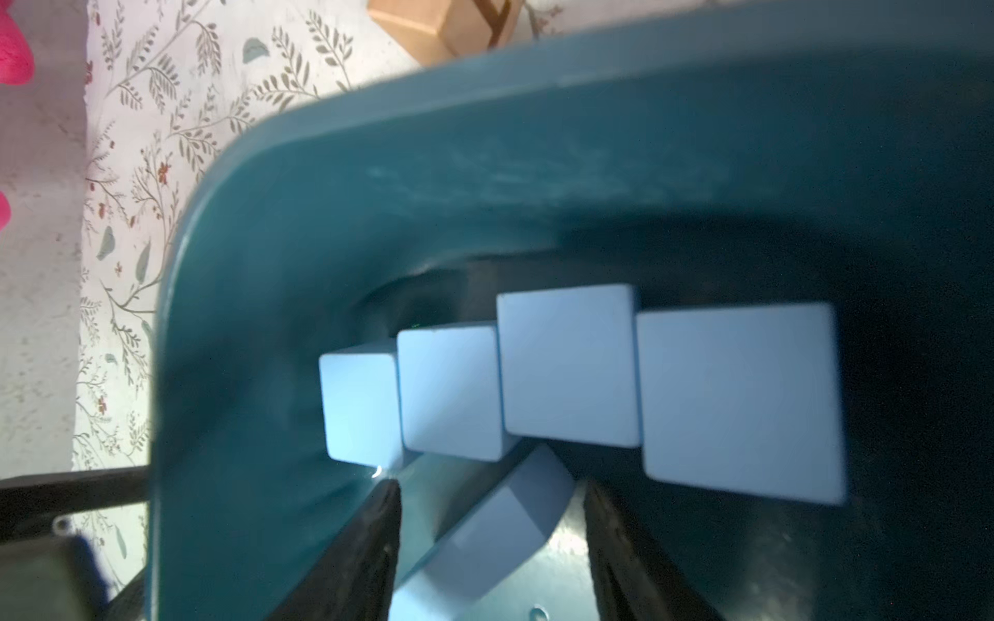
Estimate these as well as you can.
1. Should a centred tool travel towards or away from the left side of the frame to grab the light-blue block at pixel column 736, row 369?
away from
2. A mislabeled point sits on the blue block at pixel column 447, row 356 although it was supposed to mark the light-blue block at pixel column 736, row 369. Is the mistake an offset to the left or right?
left
